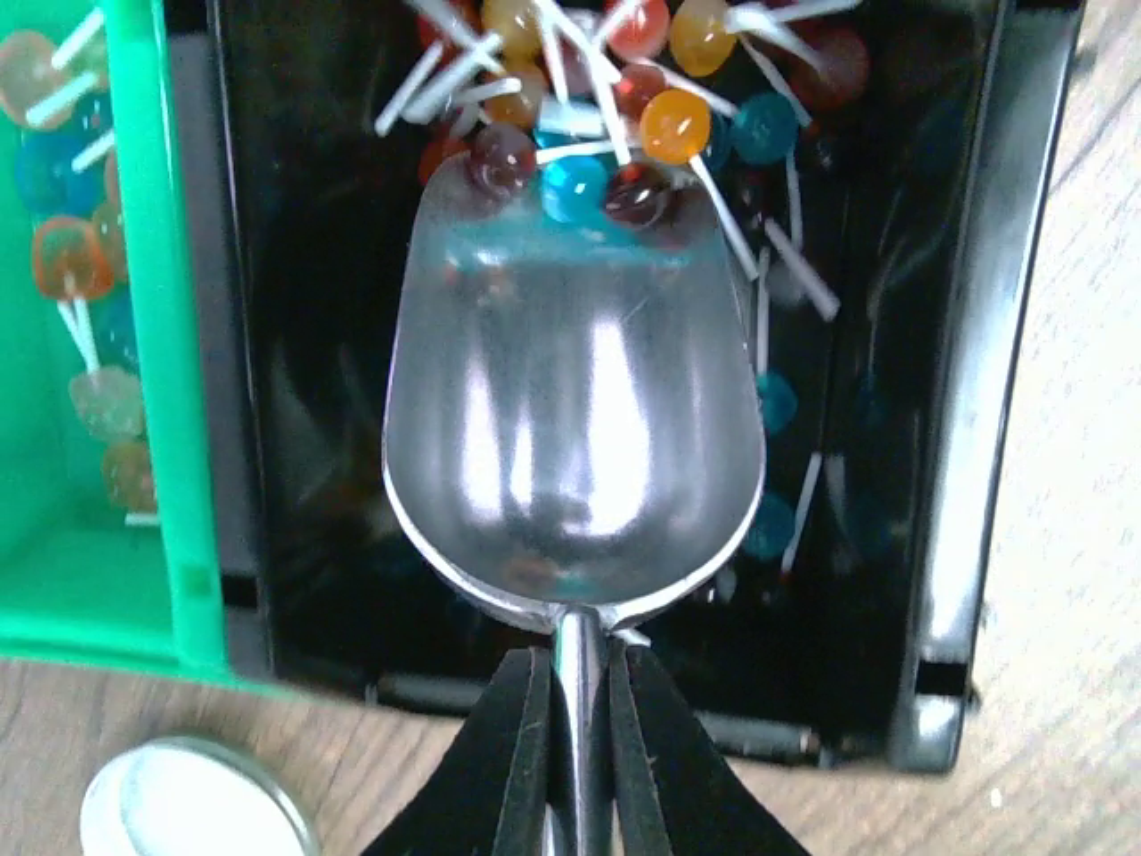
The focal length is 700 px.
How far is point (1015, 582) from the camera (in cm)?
17.0
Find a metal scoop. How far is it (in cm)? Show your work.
Position in the image: (576, 441)
Opposite edges: (386, 483), (740, 538)
Apparent size = √((740 - 386)² + (538 - 483)²) = 358 px
Physical size ≈ 5.2 cm
Distance from the camera = focal length · physical size / apparent size = 700 · 5.2 / 358 = 10.2 cm
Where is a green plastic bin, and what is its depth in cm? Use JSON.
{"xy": [97, 589], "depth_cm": 18.1}
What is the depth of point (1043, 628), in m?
0.172
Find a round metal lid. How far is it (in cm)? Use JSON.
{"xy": [180, 794], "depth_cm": 23.7}
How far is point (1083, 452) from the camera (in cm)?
16.0
